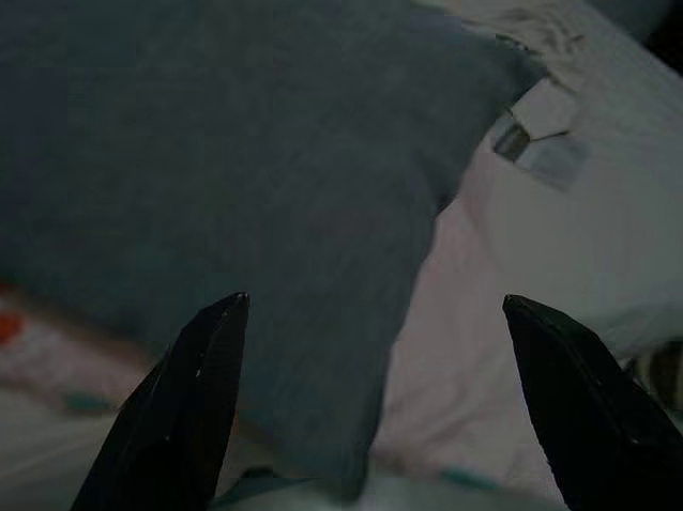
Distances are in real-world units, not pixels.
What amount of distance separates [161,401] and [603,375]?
0.253 feet

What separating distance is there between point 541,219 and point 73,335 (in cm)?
50.9

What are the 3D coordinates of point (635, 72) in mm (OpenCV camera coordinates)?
(581, -363, 834)

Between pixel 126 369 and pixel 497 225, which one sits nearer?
pixel 126 369

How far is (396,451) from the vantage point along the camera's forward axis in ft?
0.890

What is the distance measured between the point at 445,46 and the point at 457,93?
3.8cm

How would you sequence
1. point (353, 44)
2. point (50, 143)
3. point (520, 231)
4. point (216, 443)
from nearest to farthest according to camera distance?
point (216, 443), point (50, 143), point (353, 44), point (520, 231)

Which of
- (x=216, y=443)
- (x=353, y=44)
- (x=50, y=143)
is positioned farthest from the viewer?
(x=353, y=44)

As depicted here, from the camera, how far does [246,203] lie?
7.77 inches

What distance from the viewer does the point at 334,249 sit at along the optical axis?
20.5 centimetres

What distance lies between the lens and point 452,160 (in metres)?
0.239

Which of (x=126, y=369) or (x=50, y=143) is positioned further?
(x=126, y=369)

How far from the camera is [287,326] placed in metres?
0.195

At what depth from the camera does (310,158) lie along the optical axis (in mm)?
211

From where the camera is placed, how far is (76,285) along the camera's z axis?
0.627 feet

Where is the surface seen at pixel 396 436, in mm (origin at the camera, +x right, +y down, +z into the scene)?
(34, 113, 268)

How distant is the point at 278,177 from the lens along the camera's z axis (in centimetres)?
20.4

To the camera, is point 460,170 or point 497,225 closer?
point 460,170

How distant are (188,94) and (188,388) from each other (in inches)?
6.88

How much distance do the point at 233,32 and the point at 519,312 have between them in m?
0.208

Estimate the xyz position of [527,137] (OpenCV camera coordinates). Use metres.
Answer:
(0.280, -0.179, 0.640)

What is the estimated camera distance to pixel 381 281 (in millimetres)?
211

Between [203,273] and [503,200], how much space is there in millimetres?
457
